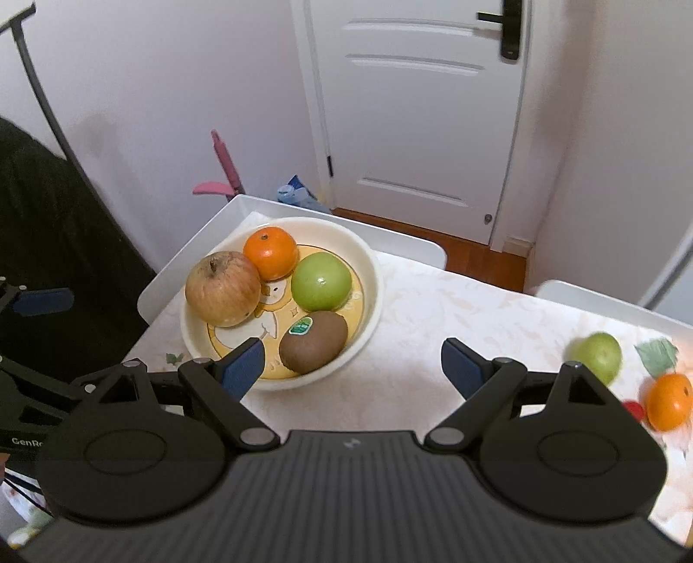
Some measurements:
object width the kiwi - 4.2 cm.
more remote of the green fruit and the floral cloth - The floral cloth.
the cream bowl or the large russet apple at pixel [223, 287] nearer camera - The large russet apple.
the kiwi observed depth - 24.5 cm.
length of the kiwi - 6.3 cm.
